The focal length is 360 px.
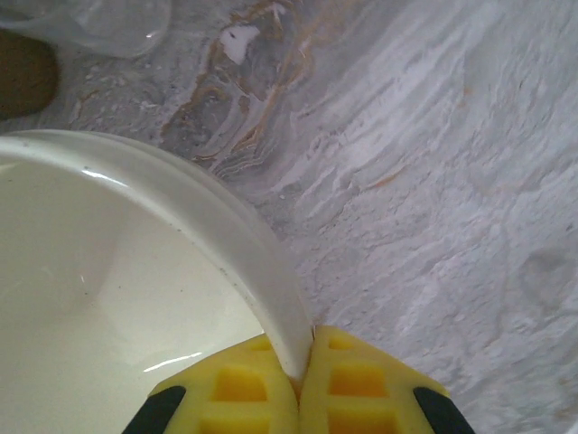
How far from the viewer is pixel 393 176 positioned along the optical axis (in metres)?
0.200

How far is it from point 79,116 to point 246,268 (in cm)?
20.3

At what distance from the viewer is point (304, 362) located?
0.072 meters

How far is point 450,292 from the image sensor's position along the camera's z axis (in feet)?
0.682

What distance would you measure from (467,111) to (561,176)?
63 millimetres

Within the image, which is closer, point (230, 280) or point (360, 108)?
point (230, 280)

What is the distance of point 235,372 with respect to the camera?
0.070m

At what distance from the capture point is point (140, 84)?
0.204m

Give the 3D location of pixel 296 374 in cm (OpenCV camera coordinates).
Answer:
(0.1, 3.0, 6.7)

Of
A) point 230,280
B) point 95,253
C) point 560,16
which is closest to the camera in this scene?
point 230,280

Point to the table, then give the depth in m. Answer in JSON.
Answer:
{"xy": [433, 181], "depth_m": 0.198}

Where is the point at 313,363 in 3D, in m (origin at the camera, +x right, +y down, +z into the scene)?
(0.004, 0.029, 0.072)

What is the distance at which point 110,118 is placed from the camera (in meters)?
0.209

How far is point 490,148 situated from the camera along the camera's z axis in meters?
0.193

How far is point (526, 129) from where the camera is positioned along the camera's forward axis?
189 mm

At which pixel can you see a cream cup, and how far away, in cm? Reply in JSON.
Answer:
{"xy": [108, 297], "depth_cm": 12.4}

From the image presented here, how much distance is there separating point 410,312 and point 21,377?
0.187 metres

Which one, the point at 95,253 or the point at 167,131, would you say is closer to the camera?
the point at 95,253
